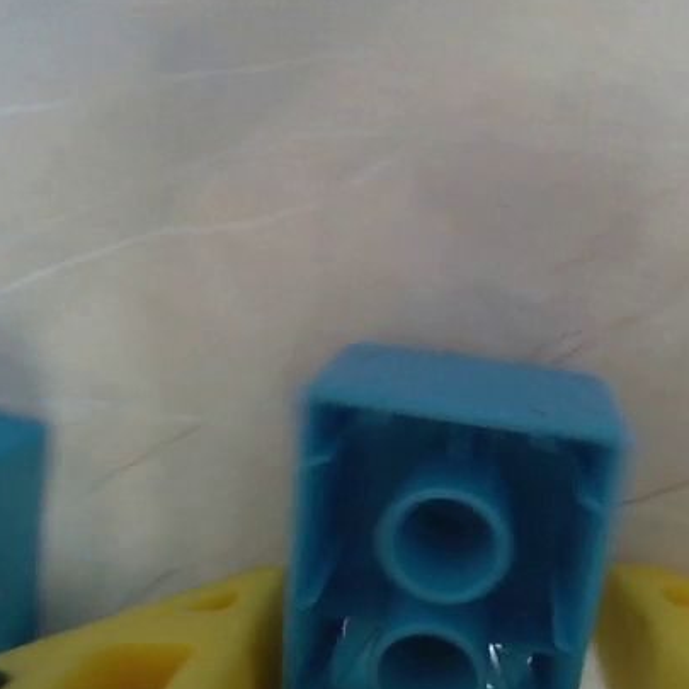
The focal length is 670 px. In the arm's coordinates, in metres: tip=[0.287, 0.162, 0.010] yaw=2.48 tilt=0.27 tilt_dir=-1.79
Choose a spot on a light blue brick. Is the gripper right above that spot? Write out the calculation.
Light blue brick: at (449, 531)
Spot straight below the gripper: (448, 598)
Gap right in the picture ≈ 0.002 m
Gap up in the picture ≈ 0.017 m
Picture right, in the arm's axes = (cos(yaw), sin(yaw)) = (cos(2.48), sin(2.48)) = (-0.789, 0.614)
Picture up, in the arm's axes = (-sin(yaw), cos(yaw)) = (-0.614, -0.789)
Move = gap right * picture right + gap up * picture up = 0.002 * (-0.789, 0.614) + 0.017 * (-0.614, -0.789) = (-0.012, -0.012) m
Goal = tip + move = (0.287, 0.162) + (-0.012, -0.012) = (0.275, 0.150) m
Length of the move = sqrt((-0.012)^2 + (-0.012)^2) = 0.017 m
Lined up (within 0.02 m)? 0.017 < 0.02, so yes
